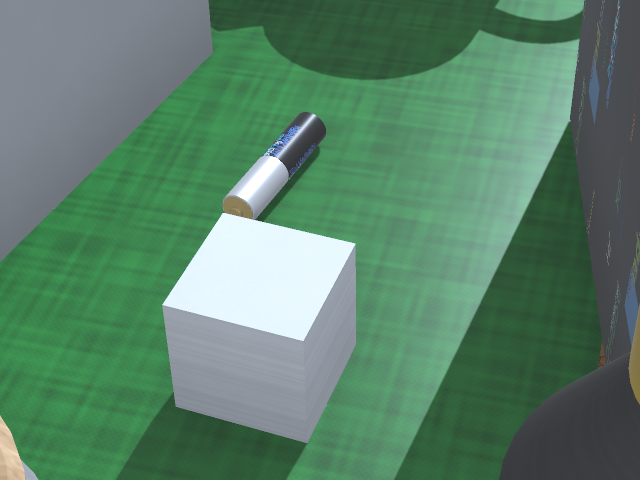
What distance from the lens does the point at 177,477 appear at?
12.59 inches

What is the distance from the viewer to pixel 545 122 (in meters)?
0.420

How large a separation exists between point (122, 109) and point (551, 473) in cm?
25.1

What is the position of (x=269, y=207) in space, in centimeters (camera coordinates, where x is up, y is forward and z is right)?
(0.9, 39.3, -1.4)

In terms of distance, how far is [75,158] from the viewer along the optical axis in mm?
396

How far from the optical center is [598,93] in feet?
1.192

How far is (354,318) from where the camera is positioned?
0.343 meters

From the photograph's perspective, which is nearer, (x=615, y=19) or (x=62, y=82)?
(x=615, y=19)

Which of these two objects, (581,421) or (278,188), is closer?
(581,421)

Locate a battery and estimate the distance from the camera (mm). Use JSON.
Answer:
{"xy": [275, 167], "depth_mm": 391}

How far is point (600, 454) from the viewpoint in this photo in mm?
182

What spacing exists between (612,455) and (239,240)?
163 millimetres

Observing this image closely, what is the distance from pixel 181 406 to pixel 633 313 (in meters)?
0.110

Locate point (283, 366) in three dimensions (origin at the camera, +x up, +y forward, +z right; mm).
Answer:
(-29, 312, -8)

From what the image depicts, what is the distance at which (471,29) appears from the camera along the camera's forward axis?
18.12 inches

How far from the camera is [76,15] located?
1.232 ft

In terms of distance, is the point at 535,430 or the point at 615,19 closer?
the point at 535,430

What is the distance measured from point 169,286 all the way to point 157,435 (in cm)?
5.2
